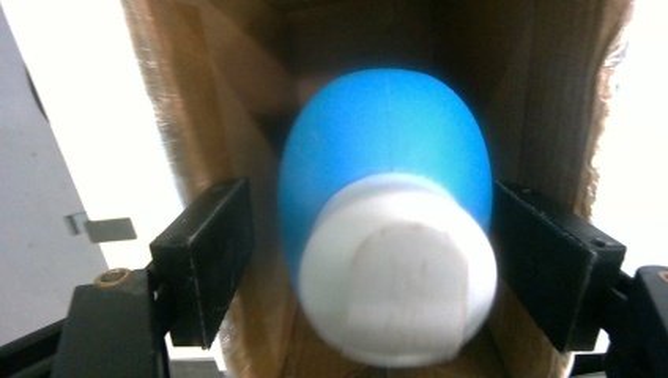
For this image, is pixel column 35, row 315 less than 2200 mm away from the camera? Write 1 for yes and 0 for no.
1

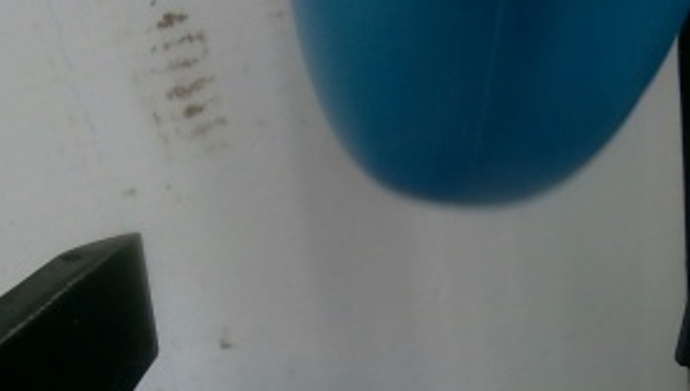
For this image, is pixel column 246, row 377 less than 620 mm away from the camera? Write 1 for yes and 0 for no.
1

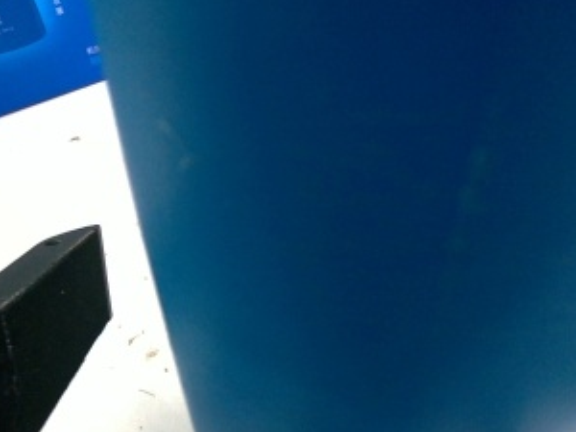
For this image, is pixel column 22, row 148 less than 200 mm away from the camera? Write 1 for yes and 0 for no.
0

